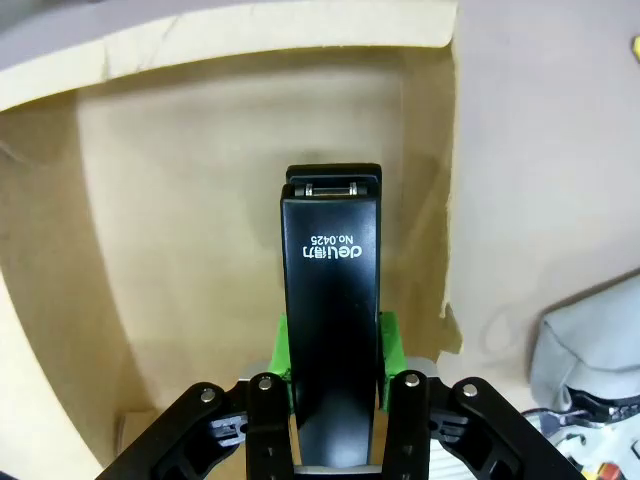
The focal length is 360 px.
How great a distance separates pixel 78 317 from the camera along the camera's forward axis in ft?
0.560

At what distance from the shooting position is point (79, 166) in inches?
6.93

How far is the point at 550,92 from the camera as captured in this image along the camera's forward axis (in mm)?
175

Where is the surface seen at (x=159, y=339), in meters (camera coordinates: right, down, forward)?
(-0.108, 0.062, 0.224)

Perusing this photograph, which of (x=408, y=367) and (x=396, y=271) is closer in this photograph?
(x=408, y=367)

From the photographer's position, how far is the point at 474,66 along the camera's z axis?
17.0cm

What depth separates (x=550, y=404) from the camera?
20.3 centimetres

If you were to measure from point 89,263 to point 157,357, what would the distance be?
0.083 metres

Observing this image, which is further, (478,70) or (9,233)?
(478,70)

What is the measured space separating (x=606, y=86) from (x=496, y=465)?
9.37 inches

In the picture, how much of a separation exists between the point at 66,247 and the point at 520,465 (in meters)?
0.218

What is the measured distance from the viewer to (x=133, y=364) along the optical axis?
0.224 meters

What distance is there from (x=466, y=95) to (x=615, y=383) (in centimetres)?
20.2

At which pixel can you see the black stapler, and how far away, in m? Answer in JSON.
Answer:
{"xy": [330, 271], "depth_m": 0.105}

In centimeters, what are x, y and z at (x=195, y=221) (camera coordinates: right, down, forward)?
(-7.0, -1.5, 19.6)

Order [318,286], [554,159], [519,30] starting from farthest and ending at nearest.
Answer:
[554,159] > [519,30] > [318,286]

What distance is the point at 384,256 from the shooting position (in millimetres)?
204

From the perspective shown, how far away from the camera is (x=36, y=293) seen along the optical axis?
138mm
